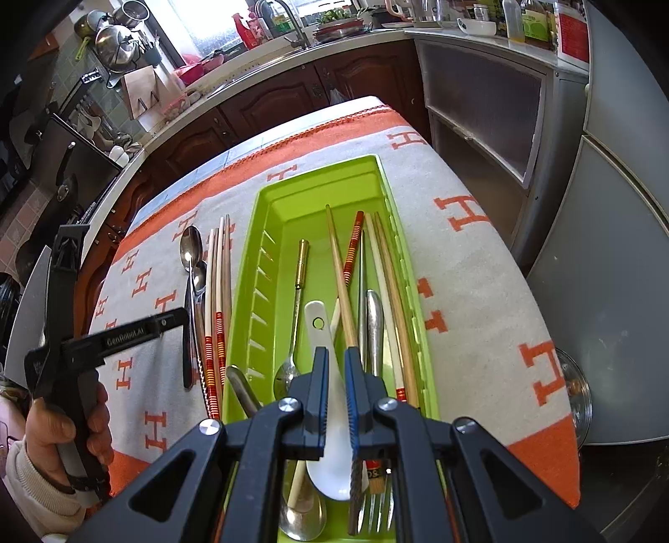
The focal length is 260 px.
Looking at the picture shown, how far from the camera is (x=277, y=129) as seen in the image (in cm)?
43.7

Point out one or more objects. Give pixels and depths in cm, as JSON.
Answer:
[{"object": "green tray", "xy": [251, 267], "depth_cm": 18.8}, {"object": "white ladle spoon", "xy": [322, 334], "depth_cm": 14.9}]

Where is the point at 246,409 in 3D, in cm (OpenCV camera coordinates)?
(-5.3, 7.2, 13.3)

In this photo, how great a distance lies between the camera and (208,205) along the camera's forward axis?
0.346 metres

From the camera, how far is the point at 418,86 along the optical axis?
28.05 inches

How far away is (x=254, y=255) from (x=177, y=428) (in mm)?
178

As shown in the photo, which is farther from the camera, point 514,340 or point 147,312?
point 147,312

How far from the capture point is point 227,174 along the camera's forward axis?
1.258 ft

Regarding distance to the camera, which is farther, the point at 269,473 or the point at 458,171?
the point at 458,171

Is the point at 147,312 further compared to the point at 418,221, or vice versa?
the point at 147,312

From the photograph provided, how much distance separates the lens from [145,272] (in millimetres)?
329

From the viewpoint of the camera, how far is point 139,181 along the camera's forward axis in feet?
2.169

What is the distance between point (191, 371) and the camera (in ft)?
0.668

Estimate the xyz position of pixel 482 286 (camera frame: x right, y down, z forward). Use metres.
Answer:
(0.105, -0.001, 0.162)

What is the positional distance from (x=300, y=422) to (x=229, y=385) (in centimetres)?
8.0

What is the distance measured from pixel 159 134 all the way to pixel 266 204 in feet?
3.113

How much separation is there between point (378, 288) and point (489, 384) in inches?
4.08

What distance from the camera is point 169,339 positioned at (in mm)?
236
